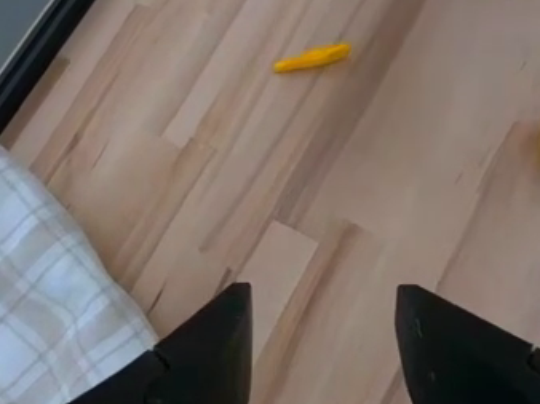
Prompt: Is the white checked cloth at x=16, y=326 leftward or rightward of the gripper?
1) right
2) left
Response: 2) left

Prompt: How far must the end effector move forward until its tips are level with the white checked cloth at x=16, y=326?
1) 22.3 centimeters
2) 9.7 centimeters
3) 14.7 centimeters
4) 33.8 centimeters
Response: 1) 22.3 centimeters

